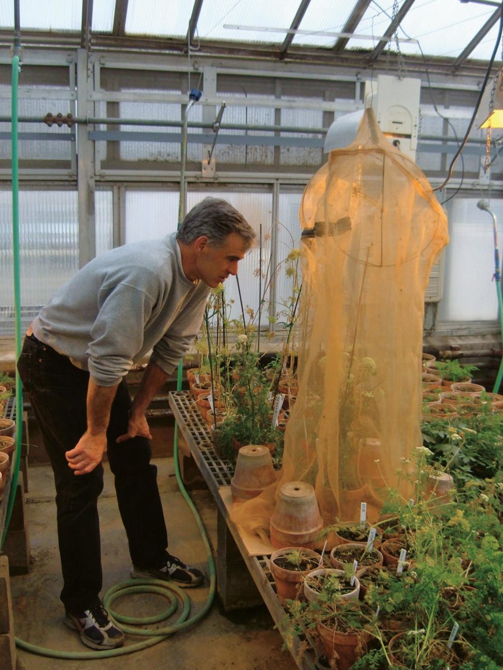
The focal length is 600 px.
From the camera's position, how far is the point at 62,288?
2127 mm

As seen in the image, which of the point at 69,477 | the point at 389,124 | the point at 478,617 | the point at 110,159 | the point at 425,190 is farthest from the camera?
the point at 110,159

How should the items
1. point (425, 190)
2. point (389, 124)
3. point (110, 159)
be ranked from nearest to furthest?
point (425, 190) < point (389, 124) < point (110, 159)

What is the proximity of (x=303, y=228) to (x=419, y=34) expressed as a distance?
2.89 meters

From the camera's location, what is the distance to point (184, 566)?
8.41 feet

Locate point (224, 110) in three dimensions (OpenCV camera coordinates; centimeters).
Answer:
(-18, -156, 416)

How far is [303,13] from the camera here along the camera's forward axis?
12.8 feet

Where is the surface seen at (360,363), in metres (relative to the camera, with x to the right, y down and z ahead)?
(0.34, 0.09, 1.84)

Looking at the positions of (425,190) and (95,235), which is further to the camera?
(95,235)

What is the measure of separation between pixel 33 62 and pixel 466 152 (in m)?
3.22

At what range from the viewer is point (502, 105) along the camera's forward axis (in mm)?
2648

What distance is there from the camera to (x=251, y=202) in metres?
4.40

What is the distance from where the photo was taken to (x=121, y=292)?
183cm

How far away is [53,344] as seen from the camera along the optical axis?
2.07m

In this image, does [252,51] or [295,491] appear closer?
[295,491]

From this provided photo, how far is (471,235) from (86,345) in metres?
3.85

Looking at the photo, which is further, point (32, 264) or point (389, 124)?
point (32, 264)

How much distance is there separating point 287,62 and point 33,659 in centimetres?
386

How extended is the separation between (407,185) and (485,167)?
2.07 m

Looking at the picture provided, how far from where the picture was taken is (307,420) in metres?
1.96

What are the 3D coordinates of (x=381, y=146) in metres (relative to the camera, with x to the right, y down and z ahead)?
(0.38, -0.55, 1.75)

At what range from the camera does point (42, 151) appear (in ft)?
13.1

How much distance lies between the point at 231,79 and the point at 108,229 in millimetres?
1362
